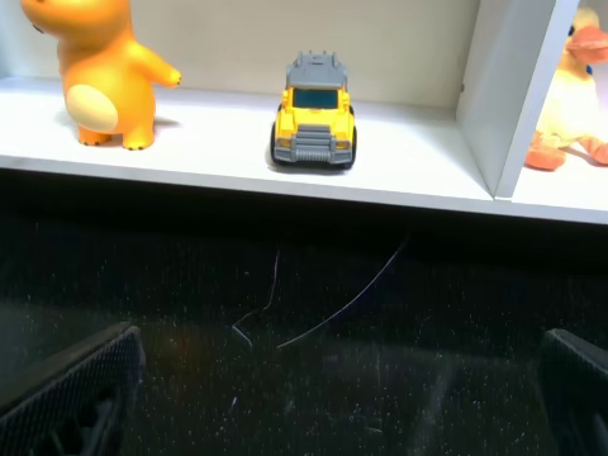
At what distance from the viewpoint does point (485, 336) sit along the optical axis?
11.88 inches

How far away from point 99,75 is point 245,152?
118mm

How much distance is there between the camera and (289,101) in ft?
0.964

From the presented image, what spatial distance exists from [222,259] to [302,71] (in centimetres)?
17.5

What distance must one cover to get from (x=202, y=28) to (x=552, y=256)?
1.384 ft

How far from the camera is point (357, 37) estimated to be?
1.362 ft

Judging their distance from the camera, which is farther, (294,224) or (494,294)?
(294,224)

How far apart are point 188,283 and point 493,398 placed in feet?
0.797

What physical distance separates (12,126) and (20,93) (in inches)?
4.15

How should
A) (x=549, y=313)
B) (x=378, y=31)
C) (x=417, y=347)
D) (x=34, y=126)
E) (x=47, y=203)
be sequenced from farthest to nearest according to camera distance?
(x=47, y=203) → (x=378, y=31) → (x=34, y=126) → (x=549, y=313) → (x=417, y=347)

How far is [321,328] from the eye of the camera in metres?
0.306

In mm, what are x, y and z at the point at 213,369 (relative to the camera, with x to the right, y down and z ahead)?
(-60, 94, 275)

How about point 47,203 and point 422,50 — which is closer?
point 422,50

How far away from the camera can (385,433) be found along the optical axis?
0.239 m

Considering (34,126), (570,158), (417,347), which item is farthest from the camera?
(34,126)

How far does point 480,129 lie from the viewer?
333mm

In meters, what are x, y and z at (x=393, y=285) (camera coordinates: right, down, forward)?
(0.076, 0.049, 0.346)

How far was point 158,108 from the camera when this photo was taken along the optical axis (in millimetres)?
420

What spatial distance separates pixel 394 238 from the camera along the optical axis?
402 millimetres

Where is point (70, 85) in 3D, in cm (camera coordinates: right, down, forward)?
(-17.2, -10.5, 30.6)

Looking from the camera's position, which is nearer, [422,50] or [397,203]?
[397,203]

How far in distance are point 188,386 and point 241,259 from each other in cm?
13.2

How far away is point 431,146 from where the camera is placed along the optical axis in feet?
1.180
